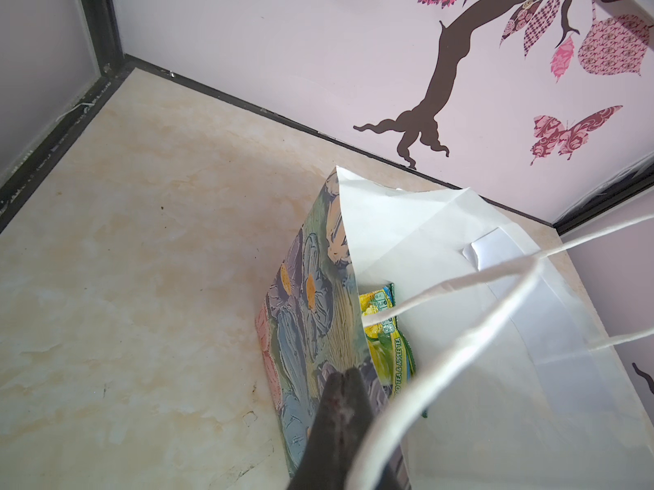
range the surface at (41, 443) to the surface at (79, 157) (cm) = 31
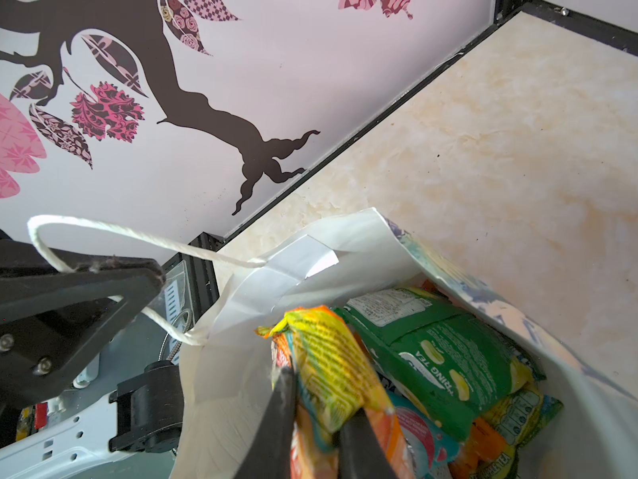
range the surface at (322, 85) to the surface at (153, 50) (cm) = 26
